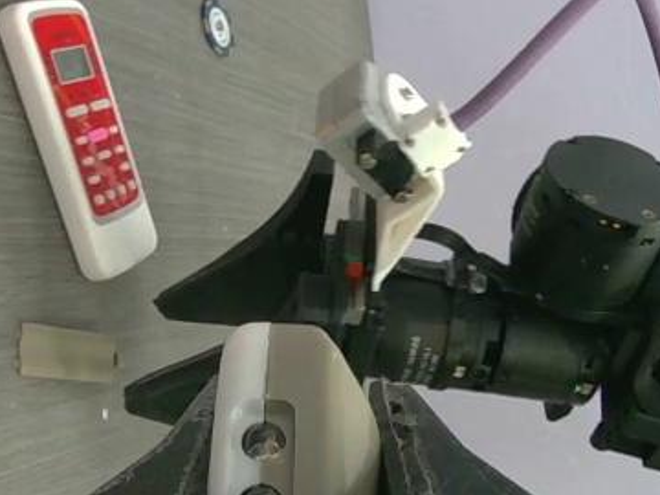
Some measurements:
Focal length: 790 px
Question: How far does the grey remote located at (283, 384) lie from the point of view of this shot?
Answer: Roughly 4.0 inches.

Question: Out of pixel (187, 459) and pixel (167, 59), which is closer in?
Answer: Pixel (187, 459) sits closer.

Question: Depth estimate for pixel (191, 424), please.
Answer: Depth: 4.4 inches.

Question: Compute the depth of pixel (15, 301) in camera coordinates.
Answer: 13.8 inches.

